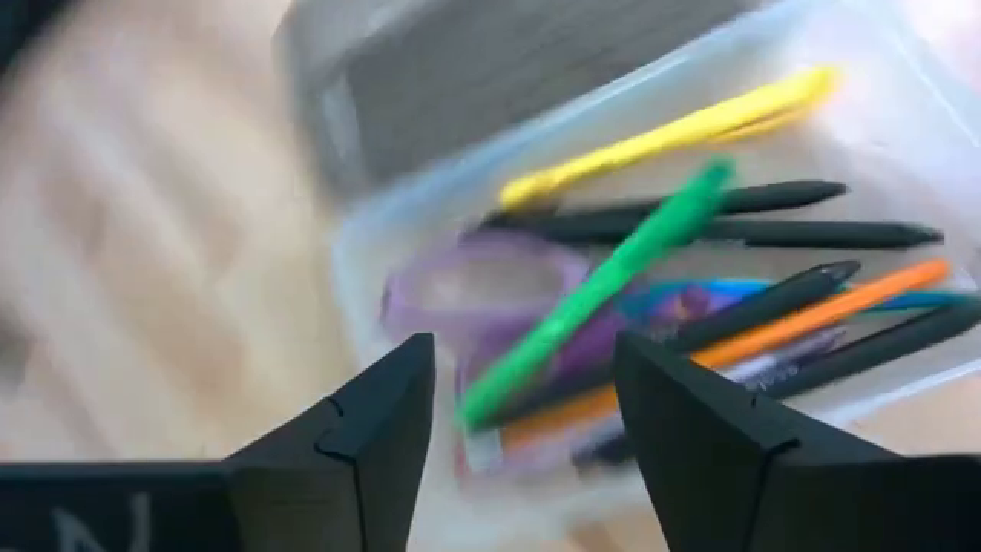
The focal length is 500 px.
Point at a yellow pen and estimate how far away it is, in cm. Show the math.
Pixel: (676, 135)
Endpoints: (499, 209), (838, 80)
Size in the image = sqrt((838 - 499)^2 + (209 - 80)^2) = 363 px
Physical size ≈ 14.2 cm
Distance = focal length * physical size / size in the image = 500 * 14.2 / 363 = 19.6 cm
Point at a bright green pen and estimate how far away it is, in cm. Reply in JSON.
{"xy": [597, 292], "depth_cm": 19.1}
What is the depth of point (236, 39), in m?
0.32
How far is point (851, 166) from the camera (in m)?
0.19
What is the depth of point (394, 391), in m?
0.07
